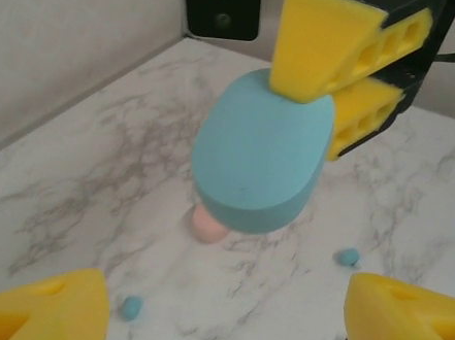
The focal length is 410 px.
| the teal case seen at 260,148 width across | 0.04 metres |
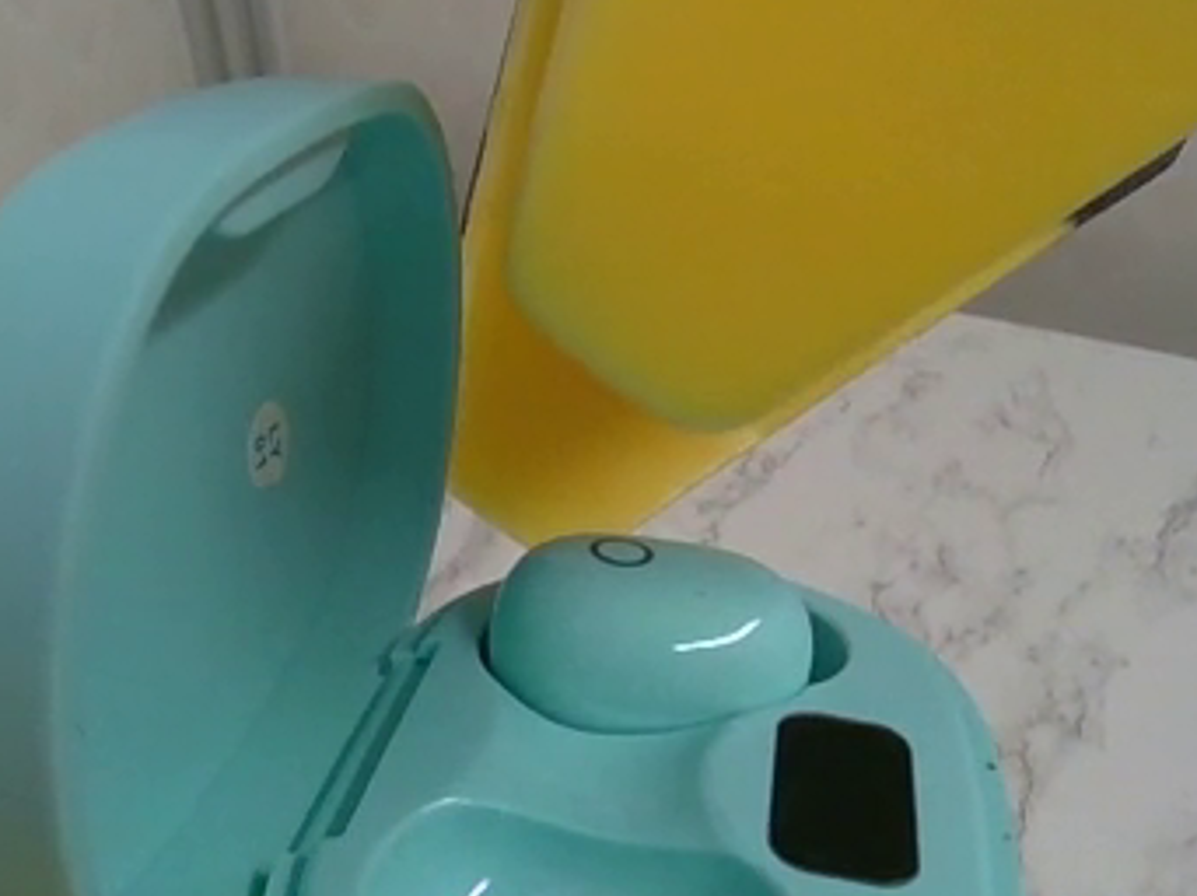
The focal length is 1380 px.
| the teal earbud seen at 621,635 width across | 0.02 metres |
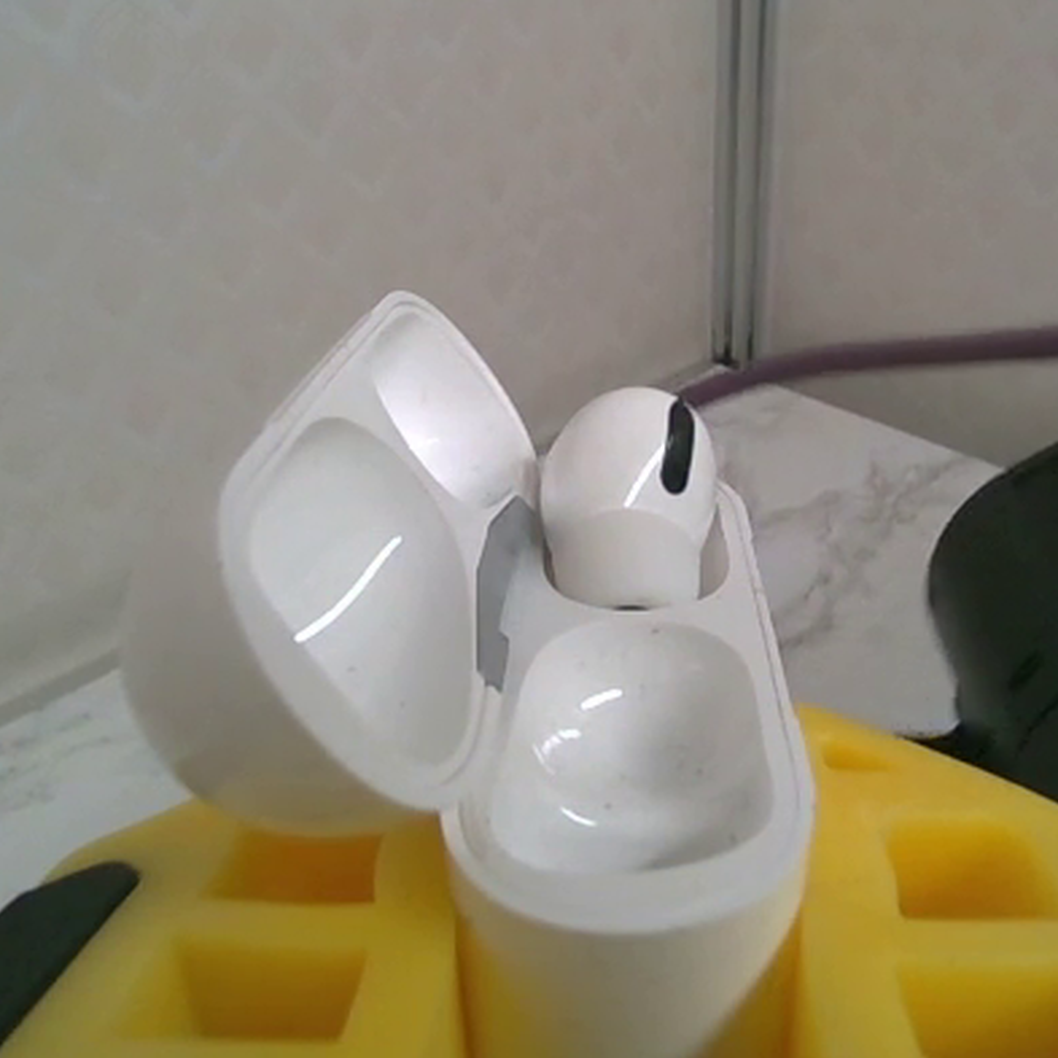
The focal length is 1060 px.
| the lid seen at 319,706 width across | 0.02 metres |
